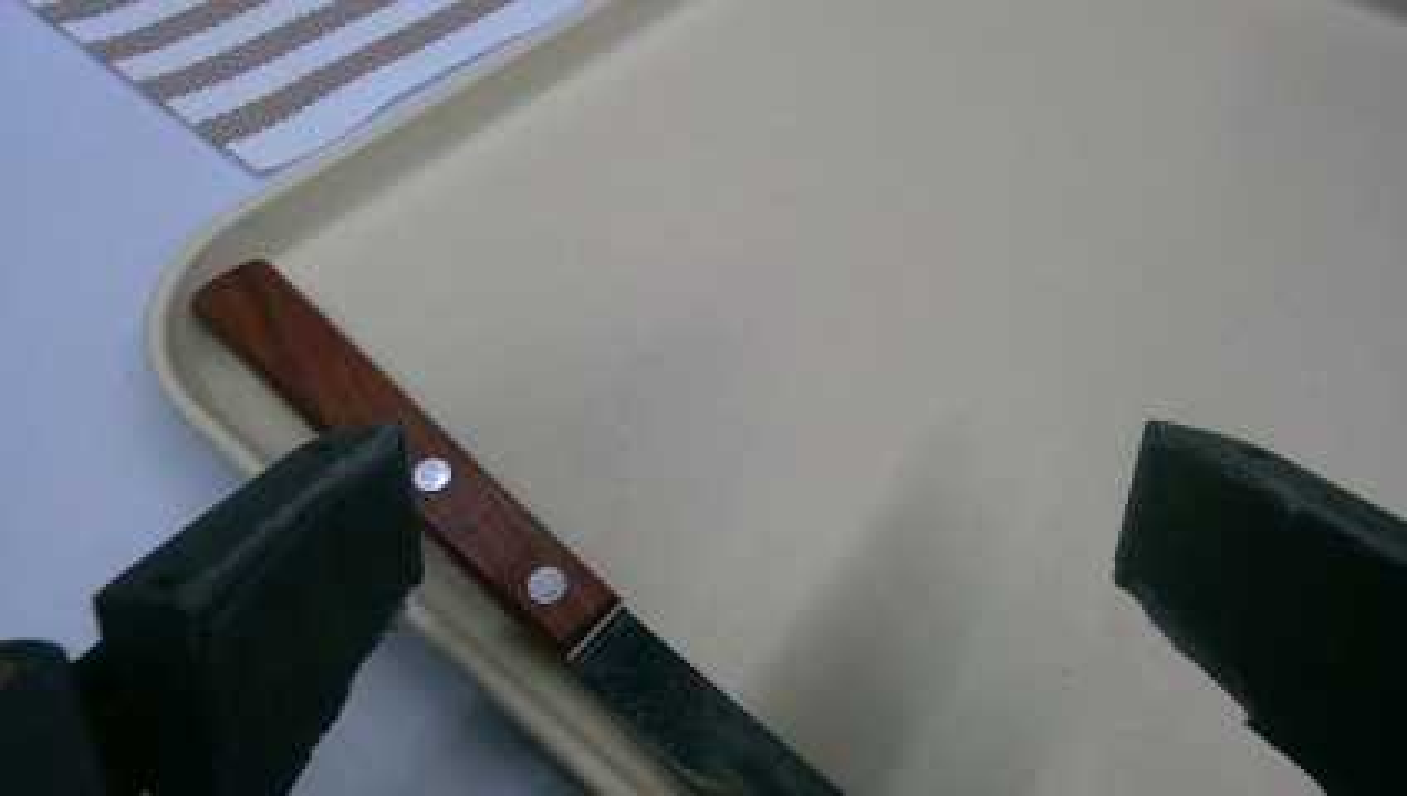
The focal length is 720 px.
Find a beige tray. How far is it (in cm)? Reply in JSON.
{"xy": [798, 263], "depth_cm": 17.2}
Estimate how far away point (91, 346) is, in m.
0.14
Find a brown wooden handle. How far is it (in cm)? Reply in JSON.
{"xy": [260, 316], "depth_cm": 13.1}
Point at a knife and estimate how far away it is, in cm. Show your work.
Position in the image: (721, 751)
Endpoints: (480, 582), (536, 521)
Span in the image = √((536 − 480)² + (582 − 521)²) = 83 px
Physical span ≈ 1.3 cm
Depth = focal length × physical span / span in the image = 720 × 1.3 / 83 = 11.3 cm
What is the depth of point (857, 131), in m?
0.20
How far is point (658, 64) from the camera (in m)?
0.20
